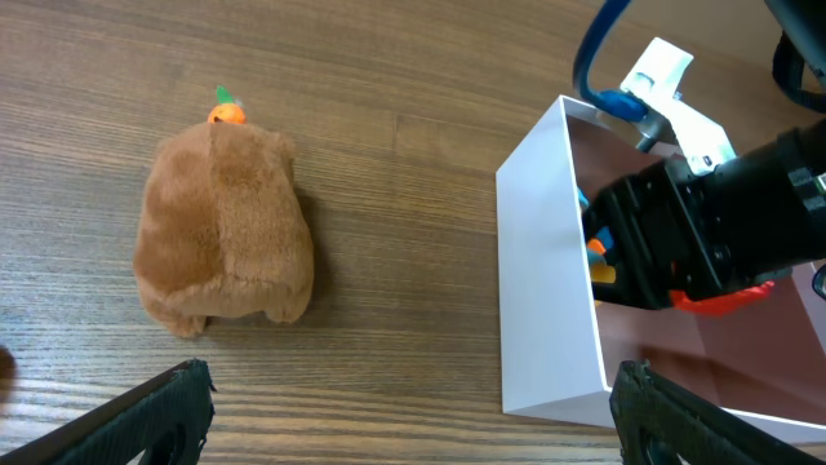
The separation between the fingertips and the brown plush toy measures 11.4 centimetres.
The off-center distance of the box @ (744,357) from the gripper centerline is 23.8 centimetres to the right.
Along the gripper's pointing direction, the box lies ahead of the fingertips by 15.8 centimetres.
